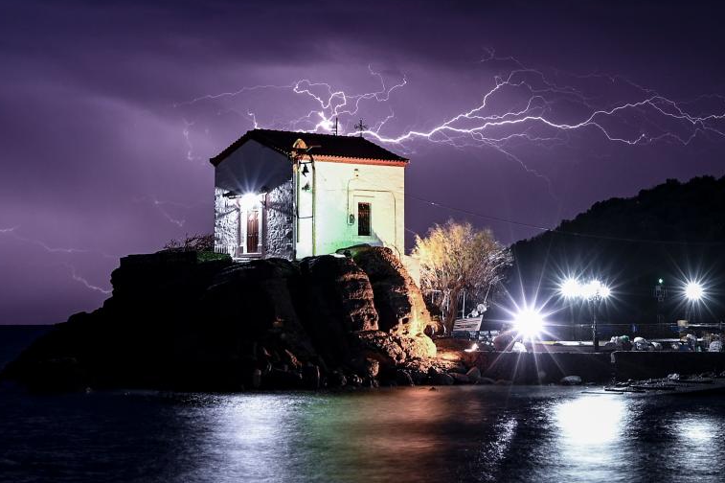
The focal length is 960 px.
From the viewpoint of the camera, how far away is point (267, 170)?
54.0m

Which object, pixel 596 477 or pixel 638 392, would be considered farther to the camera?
pixel 638 392

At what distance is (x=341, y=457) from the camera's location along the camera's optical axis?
2721 cm

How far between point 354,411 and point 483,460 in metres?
11.3

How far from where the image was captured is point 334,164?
52.6 m

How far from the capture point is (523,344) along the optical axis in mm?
54286

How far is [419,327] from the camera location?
5136cm

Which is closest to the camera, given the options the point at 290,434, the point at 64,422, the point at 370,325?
the point at 290,434

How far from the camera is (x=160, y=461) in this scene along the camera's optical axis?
2826cm

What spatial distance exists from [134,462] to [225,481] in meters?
5.16

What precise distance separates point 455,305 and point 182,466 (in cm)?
3710

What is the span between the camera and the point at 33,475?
27.0 m

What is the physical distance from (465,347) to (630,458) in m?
27.4

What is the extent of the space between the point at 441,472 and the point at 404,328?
25.4 meters

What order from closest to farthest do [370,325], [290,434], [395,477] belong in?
1. [395,477]
2. [290,434]
3. [370,325]

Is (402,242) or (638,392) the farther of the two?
(402,242)

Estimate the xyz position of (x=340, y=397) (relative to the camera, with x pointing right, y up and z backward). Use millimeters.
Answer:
(-988, -6969, -43167)

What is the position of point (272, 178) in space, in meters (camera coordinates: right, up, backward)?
(-5.03, 3.50, -53.61)

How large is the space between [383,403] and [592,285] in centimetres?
1728

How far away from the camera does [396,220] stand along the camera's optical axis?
5443cm

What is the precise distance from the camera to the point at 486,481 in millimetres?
23739

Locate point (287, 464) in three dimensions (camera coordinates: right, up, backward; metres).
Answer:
(-2.04, -6.08, -26.33)

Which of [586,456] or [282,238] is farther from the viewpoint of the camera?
[282,238]
